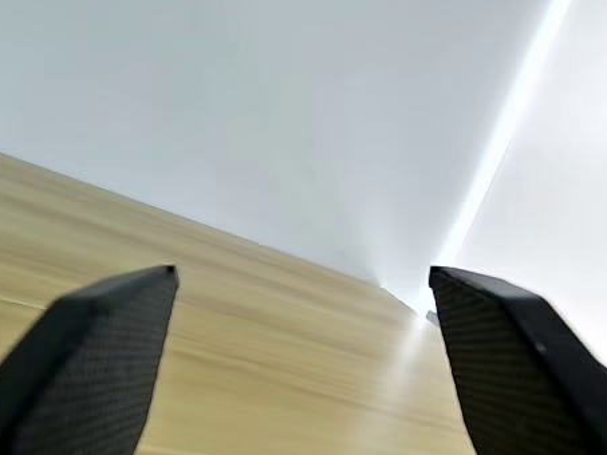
lens-to-surface at (582, 36) distance ... 71.3cm
estimated 3D distance, the surface at (499, 125) to the surface at (582, 36) ... 17.2cm
distance camera to the surface at (146, 62) ... 54.5cm
the surface at (499, 125) camera distance ... 76.7cm
the surface at (358, 154) vs the surface at (40, 197) nearer camera ... the surface at (40, 197)
the surface at (469, 382) camera depth ... 8.2cm
measured distance the surface at (146, 62) to the surface at (40, 197) ... 23.0cm
